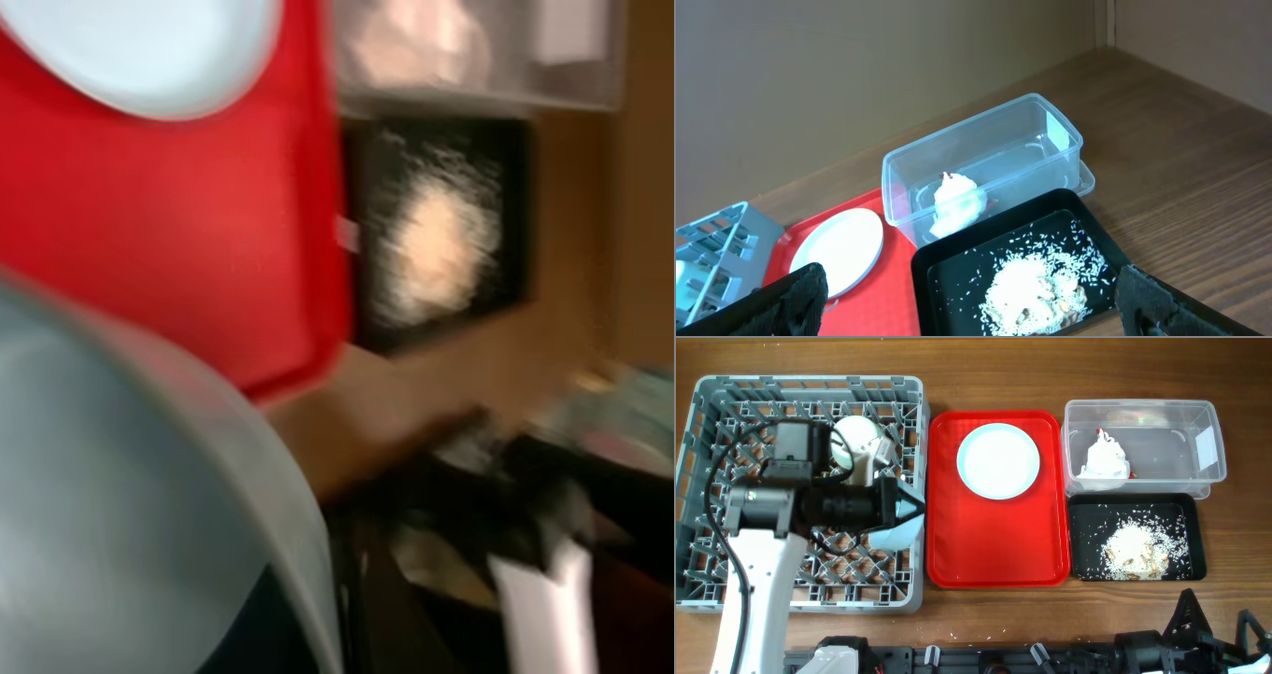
### how far ahead along the gripper direction is the black tray at column 955, row 270
[A] 13 cm [B] 59 cm [C] 28 cm
[C]

### How far must the arm move sideways so the gripper is aligned with the black tray at column 955, row 270?
[A] left 3 cm [B] right 3 cm
[A]

